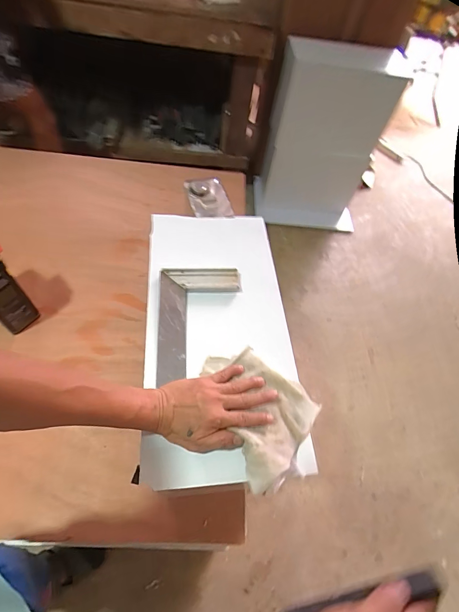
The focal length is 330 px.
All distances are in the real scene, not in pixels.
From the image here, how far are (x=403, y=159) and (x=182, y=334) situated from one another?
1928mm

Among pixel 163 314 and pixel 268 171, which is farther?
pixel 268 171

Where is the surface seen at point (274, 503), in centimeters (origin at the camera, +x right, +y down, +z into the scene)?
(15.3, 66.5, 112.0)

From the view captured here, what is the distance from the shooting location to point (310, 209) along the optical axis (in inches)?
68.16

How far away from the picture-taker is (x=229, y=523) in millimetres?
708

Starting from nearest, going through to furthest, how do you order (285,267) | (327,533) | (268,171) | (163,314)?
(163,314)
(327,533)
(285,267)
(268,171)

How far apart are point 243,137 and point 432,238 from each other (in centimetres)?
110.4

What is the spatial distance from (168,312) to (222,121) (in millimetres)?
1303

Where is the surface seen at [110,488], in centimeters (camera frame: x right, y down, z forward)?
(-26.1, 39.9, 72.8)

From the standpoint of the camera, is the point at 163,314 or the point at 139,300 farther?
the point at 139,300

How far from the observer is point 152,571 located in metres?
0.993

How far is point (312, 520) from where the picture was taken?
110.0 centimetres

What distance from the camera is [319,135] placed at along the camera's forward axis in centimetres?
147.5

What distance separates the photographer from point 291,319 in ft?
4.652

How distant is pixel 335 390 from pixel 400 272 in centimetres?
73.6

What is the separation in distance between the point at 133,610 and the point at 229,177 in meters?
1.442

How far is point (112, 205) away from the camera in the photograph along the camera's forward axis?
116.0 centimetres

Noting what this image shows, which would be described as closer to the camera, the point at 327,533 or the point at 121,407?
the point at 121,407

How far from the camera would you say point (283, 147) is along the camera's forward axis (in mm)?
1602

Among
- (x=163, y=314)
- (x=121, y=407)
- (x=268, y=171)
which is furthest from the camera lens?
(x=268, y=171)

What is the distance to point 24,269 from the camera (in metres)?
1.004

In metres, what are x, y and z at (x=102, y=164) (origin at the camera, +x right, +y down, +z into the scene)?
(-0.470, -0.523, 1.231)

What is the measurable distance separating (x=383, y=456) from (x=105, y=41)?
192.4 centimetres
